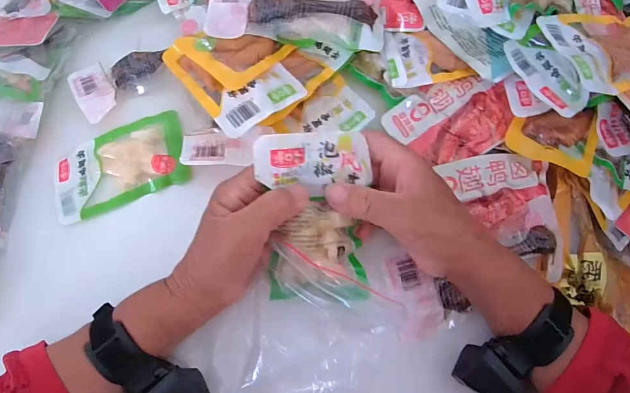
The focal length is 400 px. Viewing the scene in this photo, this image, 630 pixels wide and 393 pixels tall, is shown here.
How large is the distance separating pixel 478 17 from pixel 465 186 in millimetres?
139

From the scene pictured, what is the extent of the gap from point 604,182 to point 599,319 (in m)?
0.12

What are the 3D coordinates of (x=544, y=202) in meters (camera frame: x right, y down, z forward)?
(0.204, 0.004, 0.308)

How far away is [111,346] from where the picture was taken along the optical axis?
0.751ft

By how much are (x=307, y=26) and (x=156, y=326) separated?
29.2 centimetres

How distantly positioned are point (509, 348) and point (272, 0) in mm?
352

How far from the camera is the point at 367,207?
0.25 meters

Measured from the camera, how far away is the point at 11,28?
0.34m

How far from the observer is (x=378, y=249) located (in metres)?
0.32

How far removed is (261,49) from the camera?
0.34 metres

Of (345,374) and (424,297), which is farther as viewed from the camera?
(424,297)

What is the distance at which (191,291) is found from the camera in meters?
0.24

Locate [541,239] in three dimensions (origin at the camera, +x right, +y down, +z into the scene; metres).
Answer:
(0.195, 0.035, 0.297)

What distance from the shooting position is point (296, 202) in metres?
0.26

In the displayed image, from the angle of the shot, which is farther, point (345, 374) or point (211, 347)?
point (211, 347)

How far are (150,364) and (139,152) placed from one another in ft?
0.62

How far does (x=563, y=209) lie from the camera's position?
312 millimetres

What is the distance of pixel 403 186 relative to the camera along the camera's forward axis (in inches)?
10.26

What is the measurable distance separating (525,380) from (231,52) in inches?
14.35

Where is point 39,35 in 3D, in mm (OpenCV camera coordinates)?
(-317, -196, 356)
